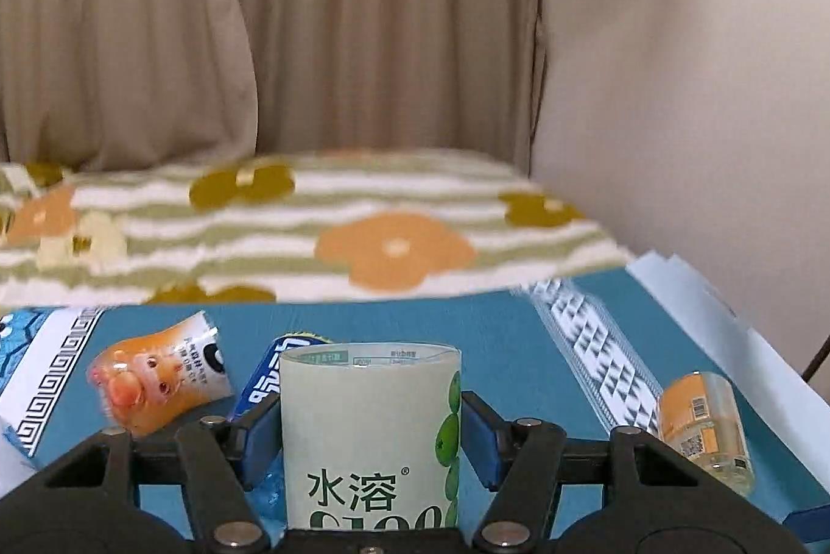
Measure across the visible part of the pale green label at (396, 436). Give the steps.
Actual span ≈ 5.1 cm
Opposite edges: (282, 436), (460, 436)
Span in the image = 460 - 282 = 178 px
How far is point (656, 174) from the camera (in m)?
0.84
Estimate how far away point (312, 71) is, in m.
1.25
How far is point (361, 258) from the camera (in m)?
0.80
